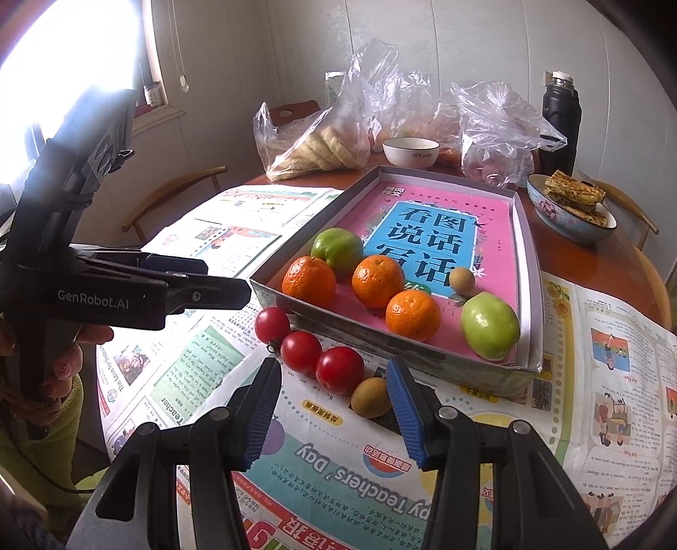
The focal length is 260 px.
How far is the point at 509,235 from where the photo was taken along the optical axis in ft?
0.862

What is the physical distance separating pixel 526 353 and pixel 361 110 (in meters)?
0.537

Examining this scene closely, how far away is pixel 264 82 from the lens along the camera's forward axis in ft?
3.288

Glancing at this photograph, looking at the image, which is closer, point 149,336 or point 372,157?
point 149,336

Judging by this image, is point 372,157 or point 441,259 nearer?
point 441,259

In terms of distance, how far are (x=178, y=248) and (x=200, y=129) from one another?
0.891m

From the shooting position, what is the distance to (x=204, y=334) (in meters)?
0.221

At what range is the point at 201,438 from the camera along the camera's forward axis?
2.46 inches

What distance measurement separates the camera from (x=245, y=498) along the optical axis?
0.388 ft

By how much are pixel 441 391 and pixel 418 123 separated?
532 mm

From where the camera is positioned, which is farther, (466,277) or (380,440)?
(466,277)

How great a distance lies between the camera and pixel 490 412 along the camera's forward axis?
142 mm

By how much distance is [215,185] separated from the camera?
0.952m

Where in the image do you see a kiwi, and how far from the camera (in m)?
(371,398), 0.144 m

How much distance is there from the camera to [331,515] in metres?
0.110

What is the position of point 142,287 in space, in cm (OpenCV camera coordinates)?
(-7.5, -0.3, 8.1)

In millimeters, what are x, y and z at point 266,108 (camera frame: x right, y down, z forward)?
(-143, -388, 423)

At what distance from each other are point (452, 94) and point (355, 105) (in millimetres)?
197
